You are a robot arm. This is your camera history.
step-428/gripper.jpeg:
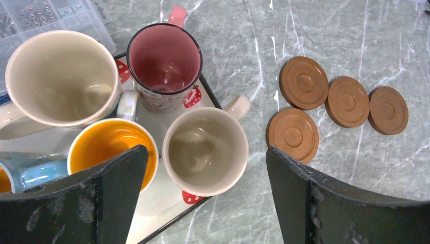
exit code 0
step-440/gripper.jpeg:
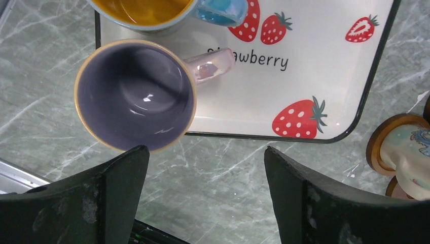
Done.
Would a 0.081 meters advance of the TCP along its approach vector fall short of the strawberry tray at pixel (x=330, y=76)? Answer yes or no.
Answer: yes
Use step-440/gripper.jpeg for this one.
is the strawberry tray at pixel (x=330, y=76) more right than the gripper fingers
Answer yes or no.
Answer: yes
